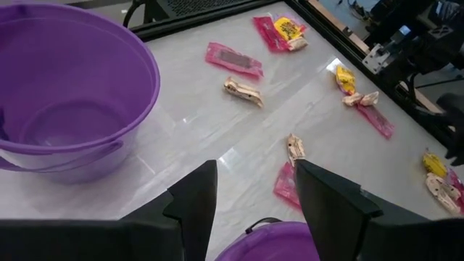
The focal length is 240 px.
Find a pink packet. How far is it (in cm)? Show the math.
Position in the image: (222, 56)
Edges: (206, 50), (261, 68)
Apparent size = √((261 - 206)² + (68 - 50)²) = 58 px
True size ≈ 11.2 cm
Depth = focal length · true size / apparent size = 240 · 11.2 / 58 = 46.3 cm
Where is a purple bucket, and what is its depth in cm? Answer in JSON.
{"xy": [80, 90], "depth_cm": 27.1}
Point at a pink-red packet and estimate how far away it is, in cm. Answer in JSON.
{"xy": [278, 46], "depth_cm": 52.9}
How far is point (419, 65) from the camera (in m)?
0.554
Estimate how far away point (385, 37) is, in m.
1.093
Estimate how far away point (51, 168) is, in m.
0.162
